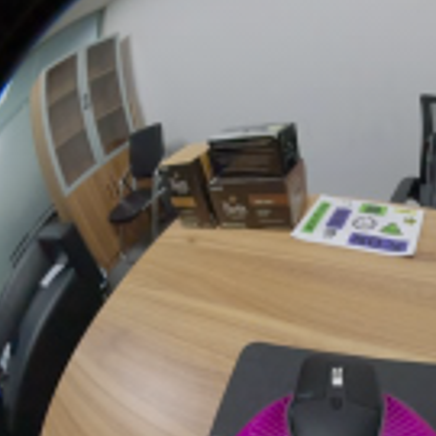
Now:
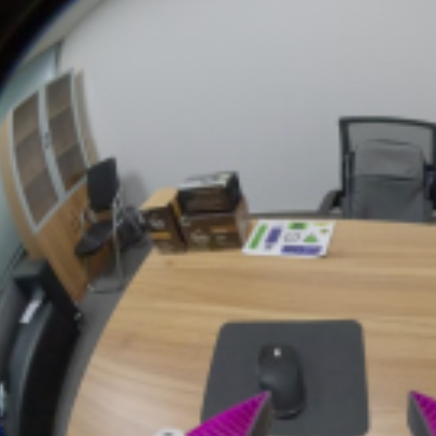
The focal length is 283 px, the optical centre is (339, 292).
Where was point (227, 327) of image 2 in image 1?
[254, 350]
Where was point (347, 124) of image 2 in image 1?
[429, 103]
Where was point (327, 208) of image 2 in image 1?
[403, 197]
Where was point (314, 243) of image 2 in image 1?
[396, 236]
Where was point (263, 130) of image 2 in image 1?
[328, 107]
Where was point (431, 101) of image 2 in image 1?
out of view
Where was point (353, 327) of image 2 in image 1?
out of view
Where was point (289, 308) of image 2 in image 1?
[355, 332]
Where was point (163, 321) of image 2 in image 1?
[165, 321]
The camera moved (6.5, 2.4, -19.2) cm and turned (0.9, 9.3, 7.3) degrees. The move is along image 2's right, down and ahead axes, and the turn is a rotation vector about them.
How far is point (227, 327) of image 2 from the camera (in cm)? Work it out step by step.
Match in image 1: (254, 350)
Lens distortion: too large to triangulate
Depth ~ 48.9 cm
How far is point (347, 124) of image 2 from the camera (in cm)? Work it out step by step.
Match in image 1: (429, 103)
Lens distortion: too large to triangulate
Depth ~ 98.8 cm
